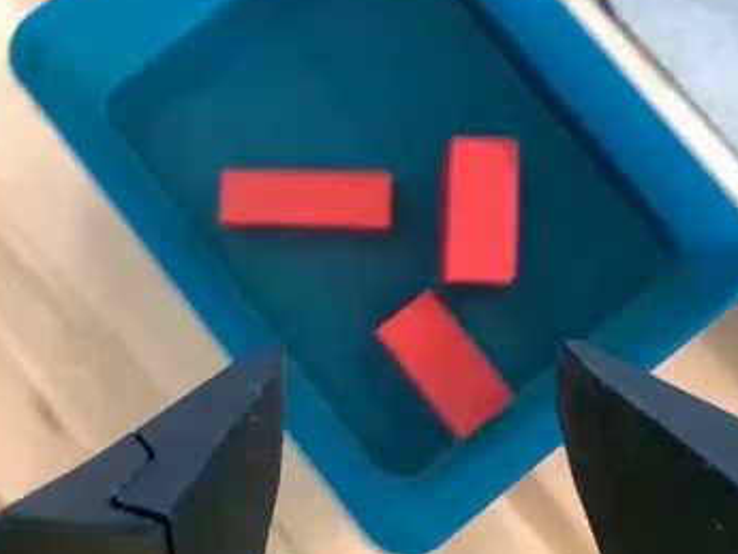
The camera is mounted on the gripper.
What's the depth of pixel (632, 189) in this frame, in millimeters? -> I'd estimate 318 mm.
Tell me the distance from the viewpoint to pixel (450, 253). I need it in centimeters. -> Pixel (450, 253) sits about 29.5 cm away.
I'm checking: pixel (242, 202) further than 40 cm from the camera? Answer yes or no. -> No.
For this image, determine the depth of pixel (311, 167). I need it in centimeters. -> Depth: 32.7 cm.
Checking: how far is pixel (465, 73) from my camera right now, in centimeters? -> I'd estimate 33.1 cm.
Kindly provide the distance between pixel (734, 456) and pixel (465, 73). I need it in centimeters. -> That's roughly 28.6 cm.
